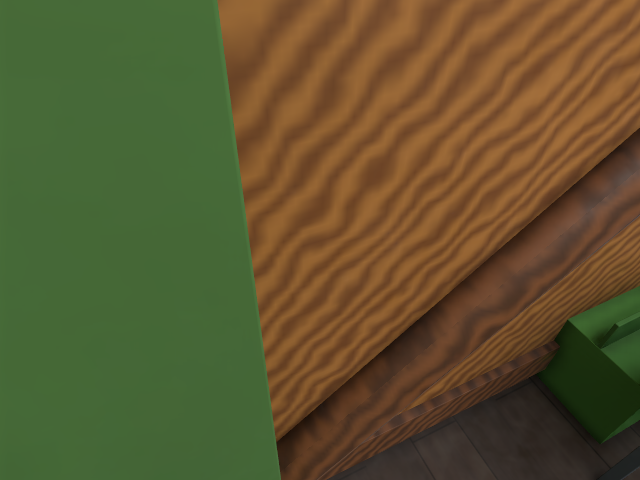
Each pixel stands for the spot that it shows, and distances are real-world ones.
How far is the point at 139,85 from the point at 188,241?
61mm

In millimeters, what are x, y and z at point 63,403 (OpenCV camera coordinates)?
(-113, 72, 189)

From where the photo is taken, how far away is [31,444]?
0.197m

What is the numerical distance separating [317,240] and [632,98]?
423 millimetres

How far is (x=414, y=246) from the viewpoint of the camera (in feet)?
1.691

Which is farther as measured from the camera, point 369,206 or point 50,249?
point 369,206

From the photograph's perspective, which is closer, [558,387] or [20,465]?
[20,465]

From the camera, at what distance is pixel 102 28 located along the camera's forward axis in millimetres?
109

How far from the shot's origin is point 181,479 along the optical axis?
0.931 feet

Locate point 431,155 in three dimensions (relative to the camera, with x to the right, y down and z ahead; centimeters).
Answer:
(11.1, -8.4, 42.8)

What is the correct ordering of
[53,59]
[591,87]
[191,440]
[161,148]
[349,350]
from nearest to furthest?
[53,59]
[161,148]
[191,440]
[591,87]
[349,350]

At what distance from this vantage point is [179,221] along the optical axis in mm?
155

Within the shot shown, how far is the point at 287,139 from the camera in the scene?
0.344 metres

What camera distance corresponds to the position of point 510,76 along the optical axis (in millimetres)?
406

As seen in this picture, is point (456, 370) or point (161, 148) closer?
point (161, 148)

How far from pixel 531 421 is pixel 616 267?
0.406 meters

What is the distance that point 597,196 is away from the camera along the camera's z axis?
1.851 ft

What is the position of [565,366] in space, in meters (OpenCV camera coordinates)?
(0.568, 0.293, 0.993)

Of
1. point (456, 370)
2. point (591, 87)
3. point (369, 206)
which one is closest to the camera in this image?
point (369, 206)

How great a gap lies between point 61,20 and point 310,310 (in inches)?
16.85

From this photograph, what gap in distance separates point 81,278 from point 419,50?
302mm

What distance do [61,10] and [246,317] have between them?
0.463ft

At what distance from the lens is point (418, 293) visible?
1.940 ft
